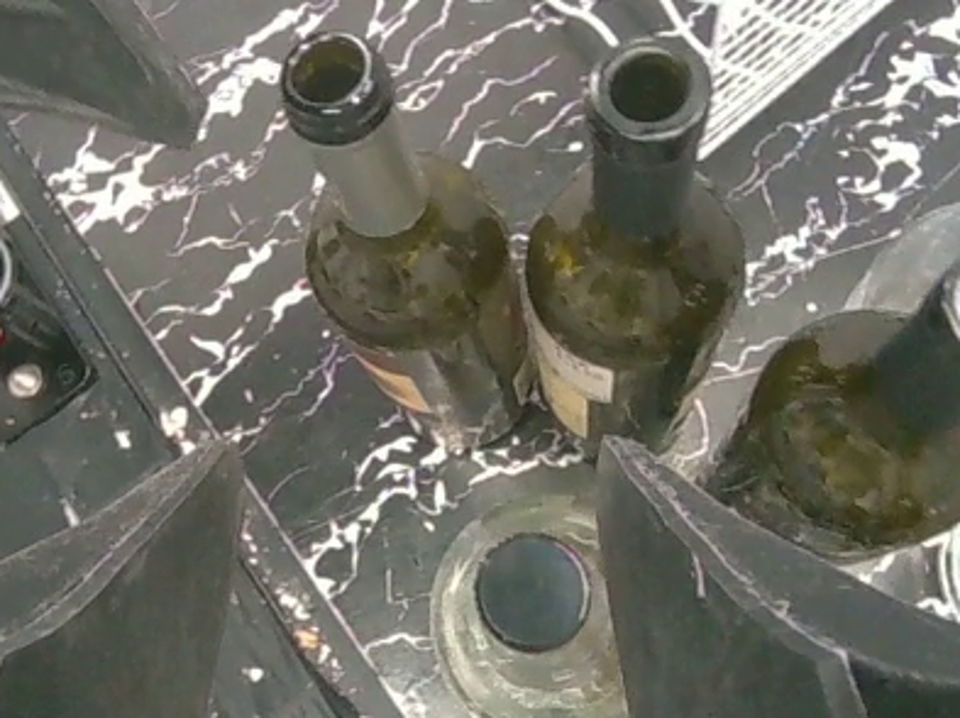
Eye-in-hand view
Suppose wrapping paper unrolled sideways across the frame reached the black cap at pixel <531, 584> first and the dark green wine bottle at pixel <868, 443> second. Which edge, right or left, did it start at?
left
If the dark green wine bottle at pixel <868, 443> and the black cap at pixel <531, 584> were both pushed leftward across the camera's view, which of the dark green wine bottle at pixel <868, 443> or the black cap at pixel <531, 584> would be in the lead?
the black cap
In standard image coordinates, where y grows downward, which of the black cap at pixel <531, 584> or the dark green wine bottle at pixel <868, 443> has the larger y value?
the black cap
